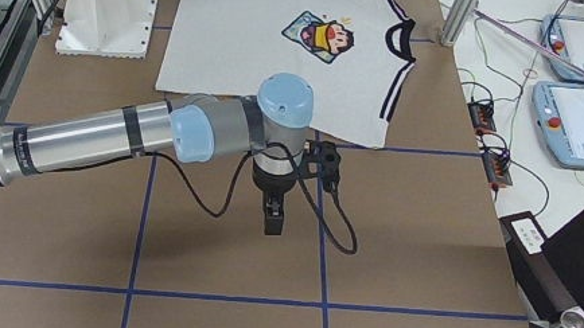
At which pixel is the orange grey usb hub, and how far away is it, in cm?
(482, 116), 138.1 cm
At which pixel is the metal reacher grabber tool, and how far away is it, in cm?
(536, 45), 155.9 cm
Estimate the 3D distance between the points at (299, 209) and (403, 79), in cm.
50.9
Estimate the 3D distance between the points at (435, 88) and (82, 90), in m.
0.955
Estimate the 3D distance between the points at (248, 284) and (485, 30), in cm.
121.2
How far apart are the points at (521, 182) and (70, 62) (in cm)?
126.0
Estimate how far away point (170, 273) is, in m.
1.046
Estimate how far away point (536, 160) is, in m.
1.339
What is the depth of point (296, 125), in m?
0.654
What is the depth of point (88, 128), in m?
0.747
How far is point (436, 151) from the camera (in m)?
1.228
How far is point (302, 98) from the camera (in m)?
0.643
